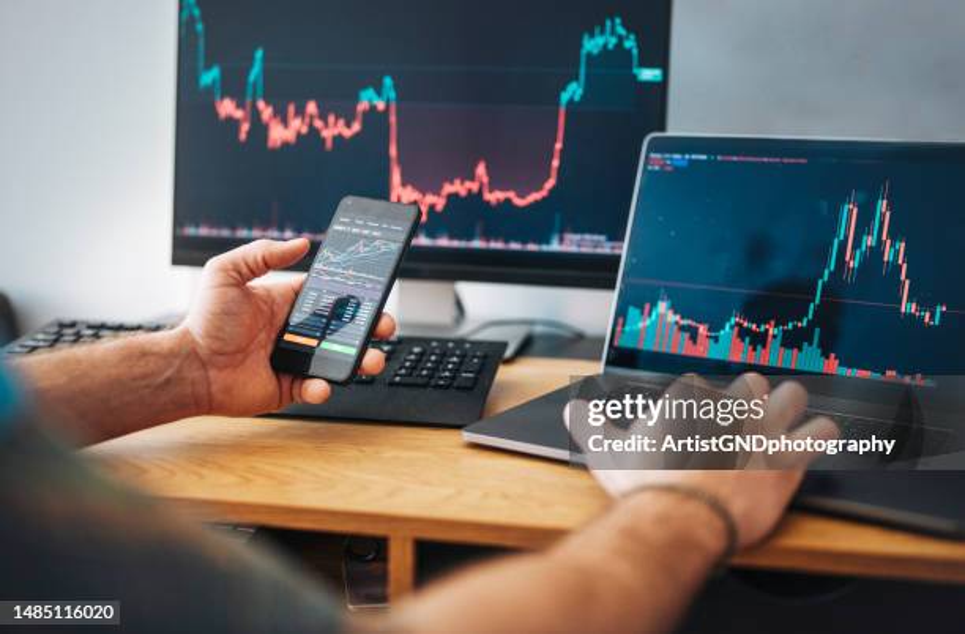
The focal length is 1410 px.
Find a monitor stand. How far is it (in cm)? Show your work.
Position in the image: (450, 316)
Edges: (399, 298), (525, 343)
Size in the image = √((525 - 399)² + (343 - 298)²) = 134 px
Physical size ≈ 12.8 cm
Depth = focal length · physical size / size in the image = 1410 · 12.8 / 134 = 134.7 cm
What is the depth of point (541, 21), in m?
1.230
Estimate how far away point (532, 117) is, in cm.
124.2
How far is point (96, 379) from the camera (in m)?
0.971
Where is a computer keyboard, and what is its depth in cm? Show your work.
Position in the image: (418, 384)
Edges: (279, 413), (499, 365)
Size in the image = √((499 - 279)² + (413 - 365)²) = 225 px
Physical size ≈ 17.1 cm
Depth = focal length · physical size / size in the image = 1410 · 17.1 / 225 = 107.2 cm
